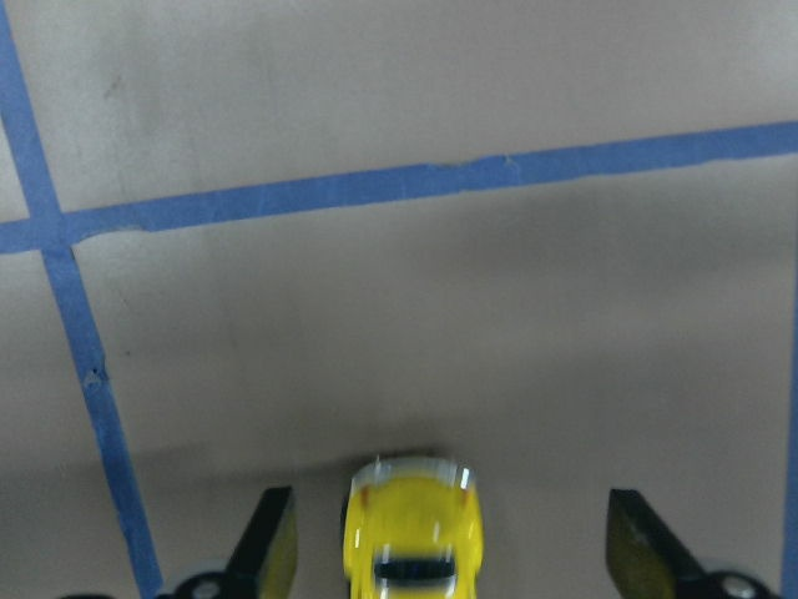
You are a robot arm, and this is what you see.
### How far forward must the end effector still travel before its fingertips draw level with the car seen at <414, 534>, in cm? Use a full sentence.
Ignoring sideways offset, the car seen at <414, 534> is ahead of the fingertips along the approach axis by 1.7 centimeters.

